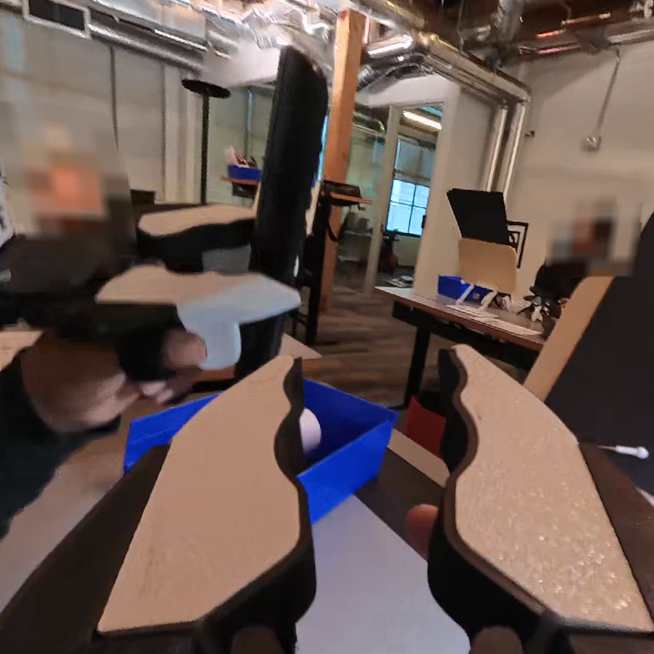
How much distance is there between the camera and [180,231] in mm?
269

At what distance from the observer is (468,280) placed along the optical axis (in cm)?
238.1

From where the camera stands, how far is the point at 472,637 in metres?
0.067

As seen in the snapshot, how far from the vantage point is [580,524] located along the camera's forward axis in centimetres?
6.7

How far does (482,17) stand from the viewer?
4.429m

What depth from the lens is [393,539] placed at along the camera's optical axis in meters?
0.533

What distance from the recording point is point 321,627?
15.79 inches

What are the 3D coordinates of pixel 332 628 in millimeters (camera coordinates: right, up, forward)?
(7, -285, 402)

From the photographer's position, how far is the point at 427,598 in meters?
0.444

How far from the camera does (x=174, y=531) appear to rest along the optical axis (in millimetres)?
74

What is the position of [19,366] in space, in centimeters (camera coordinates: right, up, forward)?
(-16.9, -2.6, 28.1)
